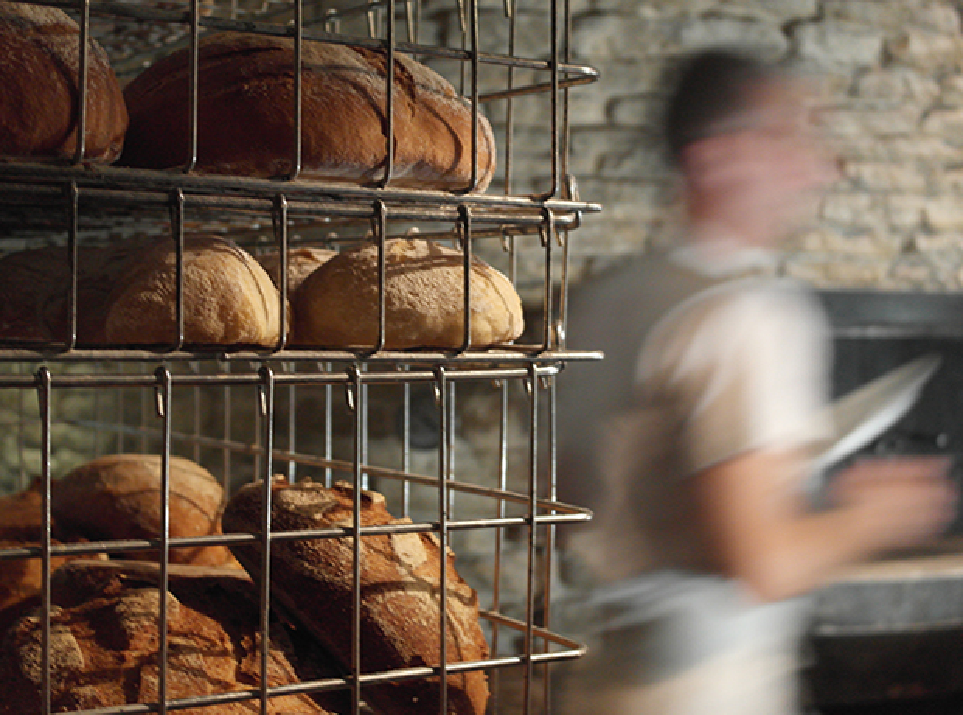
How long is it, the vertical metal bar near 72,263 (cm)? No need to be exact.
13

2 cm wide hole, the vertical metal bar near 72,263 pass or not
yep

Where along the depth axis is the vertical metal bar near 72,263, counting from the camera (cm)? No need to be exact.
121

